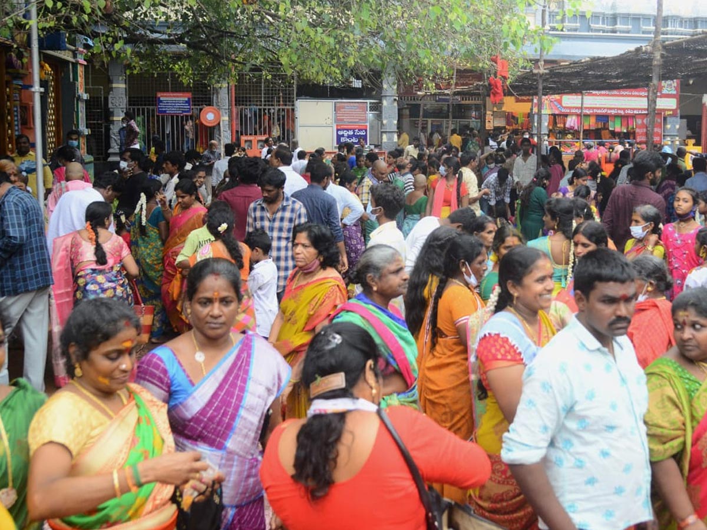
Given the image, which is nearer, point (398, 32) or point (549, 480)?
point (549, 480)

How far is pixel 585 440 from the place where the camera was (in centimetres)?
279

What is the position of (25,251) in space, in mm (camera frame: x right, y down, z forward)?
(-2343, -95, 6258)

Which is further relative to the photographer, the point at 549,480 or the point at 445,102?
the point at 445,102

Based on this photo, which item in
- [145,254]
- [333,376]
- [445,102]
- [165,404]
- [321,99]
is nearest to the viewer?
[333,376]

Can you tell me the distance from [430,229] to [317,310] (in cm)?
259

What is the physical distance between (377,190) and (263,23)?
143 inches

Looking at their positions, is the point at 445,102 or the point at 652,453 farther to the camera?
the point at 445,102

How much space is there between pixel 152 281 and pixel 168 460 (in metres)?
6.53

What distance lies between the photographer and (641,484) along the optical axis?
2.87 meters

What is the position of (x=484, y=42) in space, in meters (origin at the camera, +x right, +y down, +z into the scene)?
(1.68, -2.86, 11.24)

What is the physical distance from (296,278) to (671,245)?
3.28 meters

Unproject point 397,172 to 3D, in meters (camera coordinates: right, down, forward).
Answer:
(0.70, -1.48, 13.98)

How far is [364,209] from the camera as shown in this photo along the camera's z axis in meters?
11.0

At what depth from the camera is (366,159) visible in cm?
1421

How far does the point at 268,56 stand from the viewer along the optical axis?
38.4 ft

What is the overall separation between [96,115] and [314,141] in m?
6.08

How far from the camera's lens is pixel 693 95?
103 ft

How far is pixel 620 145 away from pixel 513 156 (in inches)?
342

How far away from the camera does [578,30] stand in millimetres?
34281

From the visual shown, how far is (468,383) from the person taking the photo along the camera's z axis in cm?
439

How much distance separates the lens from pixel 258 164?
8328 millimetres

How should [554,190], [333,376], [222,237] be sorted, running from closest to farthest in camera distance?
[333,376], [222,237], [554,190]
